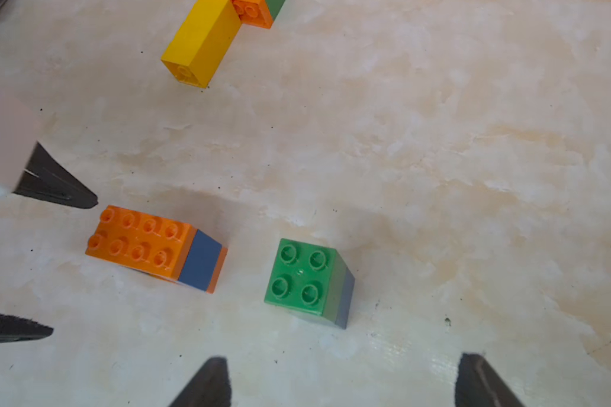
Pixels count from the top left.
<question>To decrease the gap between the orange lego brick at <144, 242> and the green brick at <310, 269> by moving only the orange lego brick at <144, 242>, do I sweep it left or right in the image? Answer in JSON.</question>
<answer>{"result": "right"}</answer>
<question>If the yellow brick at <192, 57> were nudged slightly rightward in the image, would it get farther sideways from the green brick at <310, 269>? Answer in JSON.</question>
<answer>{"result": "no"}</answer>
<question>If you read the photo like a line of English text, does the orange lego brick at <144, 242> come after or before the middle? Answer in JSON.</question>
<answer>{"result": "before"}</answer>
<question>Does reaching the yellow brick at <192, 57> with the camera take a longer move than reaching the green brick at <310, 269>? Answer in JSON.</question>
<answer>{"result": "yes"}</answer>
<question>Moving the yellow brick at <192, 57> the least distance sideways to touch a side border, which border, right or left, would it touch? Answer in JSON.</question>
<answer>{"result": "left"}</answer>
